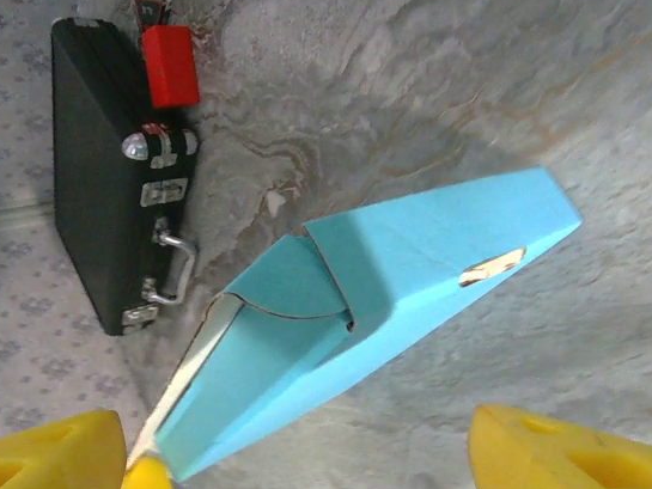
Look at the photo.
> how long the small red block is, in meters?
0.061
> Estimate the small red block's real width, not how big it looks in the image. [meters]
0.039
